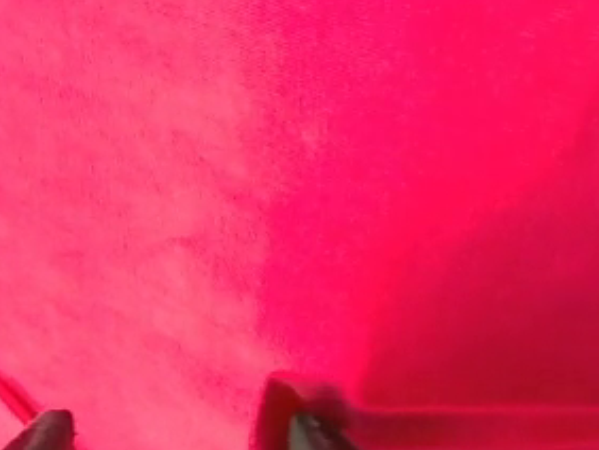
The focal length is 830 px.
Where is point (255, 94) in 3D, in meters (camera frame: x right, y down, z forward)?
(-0.009, -0.026, 0.170)

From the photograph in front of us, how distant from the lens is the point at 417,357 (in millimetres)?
152

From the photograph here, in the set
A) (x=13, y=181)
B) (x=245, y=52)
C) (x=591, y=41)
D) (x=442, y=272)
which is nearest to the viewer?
(x=591, y=41)

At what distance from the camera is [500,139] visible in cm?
13.5

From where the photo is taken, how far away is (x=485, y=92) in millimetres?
136

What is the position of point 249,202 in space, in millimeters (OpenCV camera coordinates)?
(-11, -4, 175)

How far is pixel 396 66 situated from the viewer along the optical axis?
14.6cm

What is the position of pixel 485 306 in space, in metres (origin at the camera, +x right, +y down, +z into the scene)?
(0.030, 0.014, 0.141)

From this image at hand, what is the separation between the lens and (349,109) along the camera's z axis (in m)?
0.154

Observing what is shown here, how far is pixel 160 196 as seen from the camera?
0.196 metres

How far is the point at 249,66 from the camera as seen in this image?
16.9 centimetres

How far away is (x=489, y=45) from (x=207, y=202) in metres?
0.074

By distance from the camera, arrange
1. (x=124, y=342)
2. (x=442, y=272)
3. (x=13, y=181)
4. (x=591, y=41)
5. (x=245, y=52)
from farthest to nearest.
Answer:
(x=13, y=181)
(x=124, y=342)
(x=245, y=52)
(x=442, y=272)
(x=591, y=41)

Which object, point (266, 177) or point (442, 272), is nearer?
point (442, 272)

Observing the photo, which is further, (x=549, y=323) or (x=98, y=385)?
(x=98, y=385)

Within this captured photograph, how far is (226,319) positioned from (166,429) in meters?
0.043

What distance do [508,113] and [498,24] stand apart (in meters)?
0.013

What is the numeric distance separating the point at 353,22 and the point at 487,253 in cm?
4.6

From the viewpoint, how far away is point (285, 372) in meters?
0.174

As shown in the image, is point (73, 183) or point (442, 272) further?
point (73, 183)

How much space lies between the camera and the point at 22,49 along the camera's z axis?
0.229m

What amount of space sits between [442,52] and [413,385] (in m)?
0.058

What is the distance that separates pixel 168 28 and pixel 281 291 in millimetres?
63
